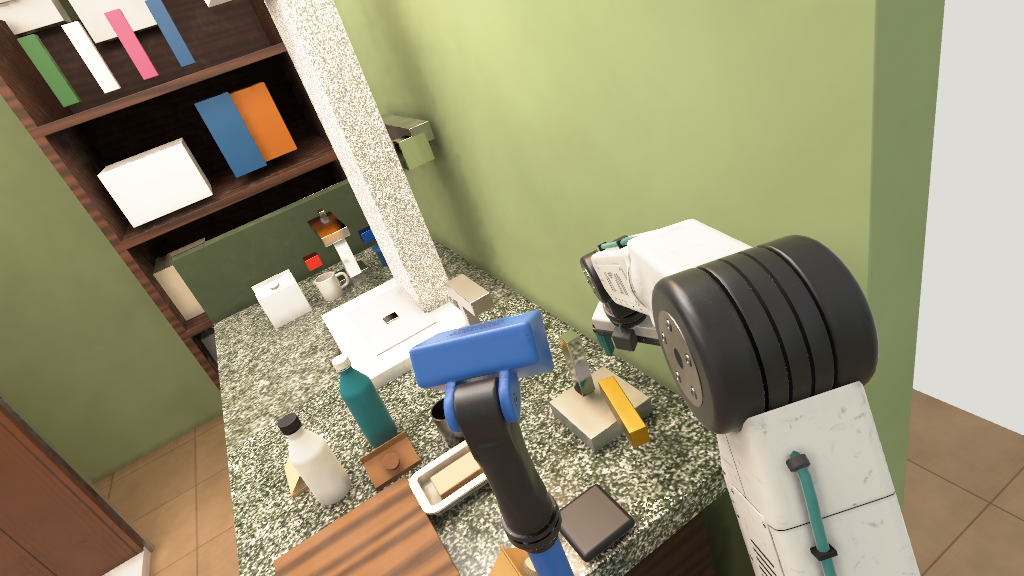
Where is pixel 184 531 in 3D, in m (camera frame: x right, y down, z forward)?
(-1.475, 1.097, 2.473)

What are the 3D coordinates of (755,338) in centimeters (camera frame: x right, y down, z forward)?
(14.1, 2.9, 31.8)

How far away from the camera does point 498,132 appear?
115.6 cm

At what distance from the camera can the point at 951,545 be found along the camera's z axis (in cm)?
151.8

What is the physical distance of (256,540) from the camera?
1.046 metres

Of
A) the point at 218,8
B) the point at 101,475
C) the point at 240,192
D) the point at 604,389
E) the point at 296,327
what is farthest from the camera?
the point at 101,475

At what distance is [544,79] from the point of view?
0.910 meters

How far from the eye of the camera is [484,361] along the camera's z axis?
0.422 metres

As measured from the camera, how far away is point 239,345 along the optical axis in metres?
1.793

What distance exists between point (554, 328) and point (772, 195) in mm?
774

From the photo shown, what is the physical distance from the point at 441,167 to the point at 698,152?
3.335ft

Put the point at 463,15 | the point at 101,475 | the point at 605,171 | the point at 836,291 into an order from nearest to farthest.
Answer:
the point at 836,291
the point at 605,171
the point at 463,15
the point at 101,475

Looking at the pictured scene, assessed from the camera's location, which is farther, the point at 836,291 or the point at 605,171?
the point at 605,171

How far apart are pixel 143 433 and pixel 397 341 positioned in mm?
2472

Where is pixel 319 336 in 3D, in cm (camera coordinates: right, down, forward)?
(-58.9, 14.8, 168.0)

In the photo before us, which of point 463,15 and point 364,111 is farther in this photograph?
point 364,111

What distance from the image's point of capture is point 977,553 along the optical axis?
1.483 m

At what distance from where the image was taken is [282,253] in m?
2.048

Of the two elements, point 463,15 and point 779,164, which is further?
point 463,15

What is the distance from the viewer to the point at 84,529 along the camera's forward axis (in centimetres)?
222.7

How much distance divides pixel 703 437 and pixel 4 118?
307.5 centimetres

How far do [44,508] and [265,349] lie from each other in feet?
4.294

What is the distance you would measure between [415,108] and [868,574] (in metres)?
1.461
